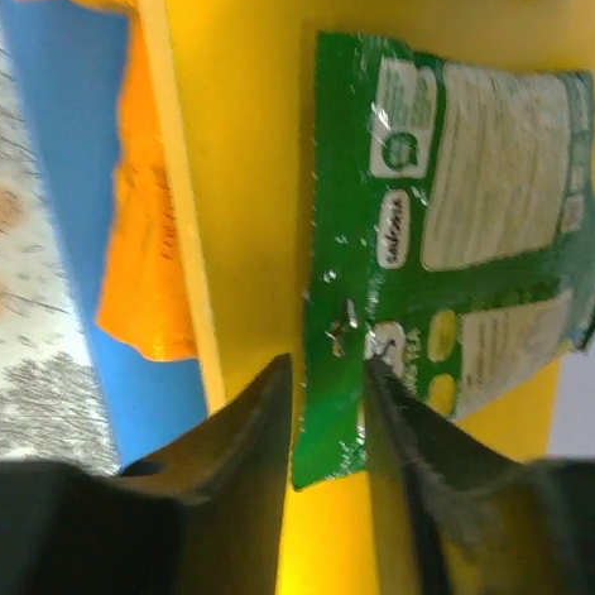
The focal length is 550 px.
The gripper's remaining advance to be level with the green candy bag at (479, 159) is 5.4 cm.
The gripper's remaining advance to be level with the yellow board at (229, 36) is 3.9 cm.
Seen from the wrist camera, the green candy bag at (479, 159) is offset from the fingertips by 4.5 cm right.
Relative to the gripper, the yellow board at (229, 36) is on the left.
